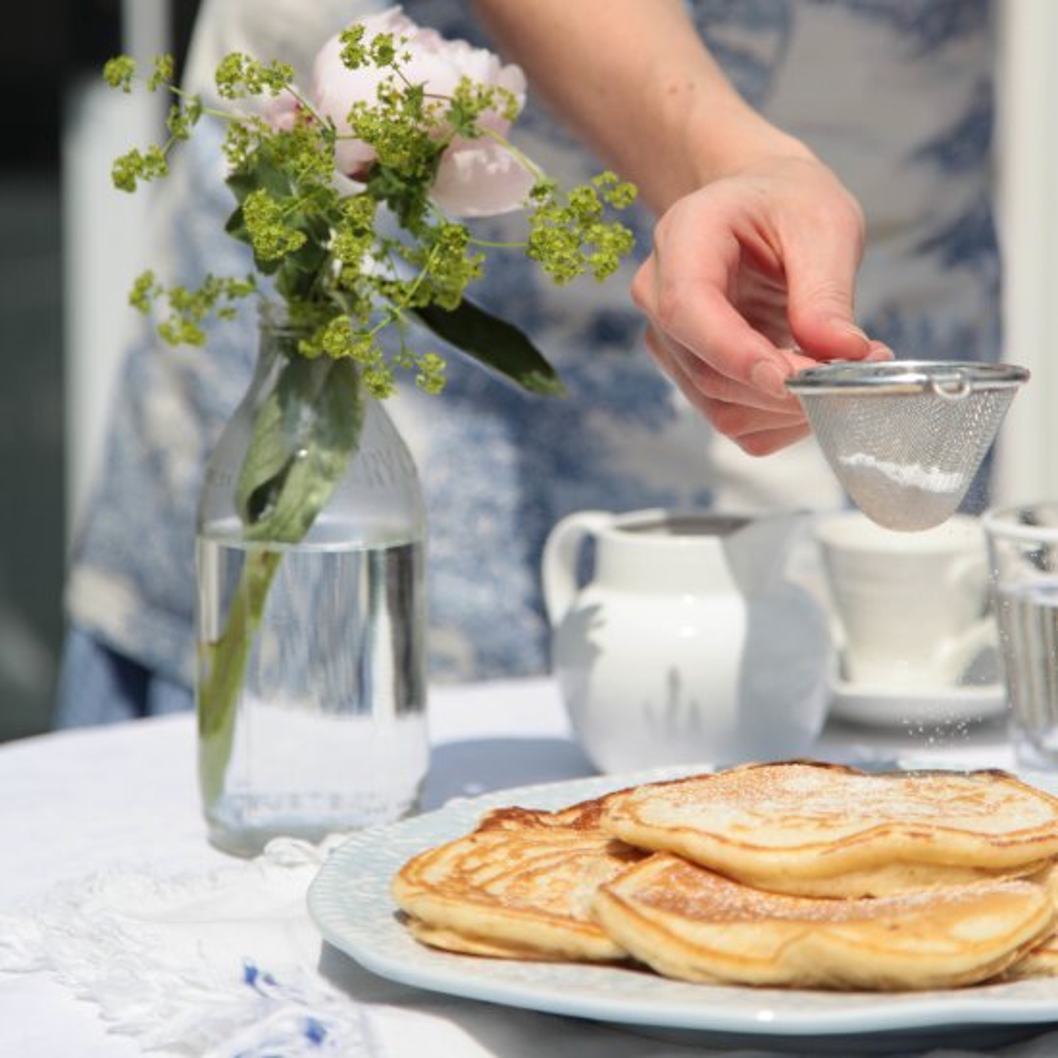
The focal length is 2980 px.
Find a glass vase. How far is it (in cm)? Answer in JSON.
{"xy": [308, 610], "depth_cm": 109.7}
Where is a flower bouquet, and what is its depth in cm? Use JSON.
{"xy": [358, 268], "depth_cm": 108.0}
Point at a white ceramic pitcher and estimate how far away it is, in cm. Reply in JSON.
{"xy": [685, 637], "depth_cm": 117.6}
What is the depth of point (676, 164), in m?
1.304
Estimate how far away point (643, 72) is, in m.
1.323
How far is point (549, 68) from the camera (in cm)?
138.4
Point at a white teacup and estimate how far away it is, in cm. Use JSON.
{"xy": [908, 601], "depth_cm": 129.6}
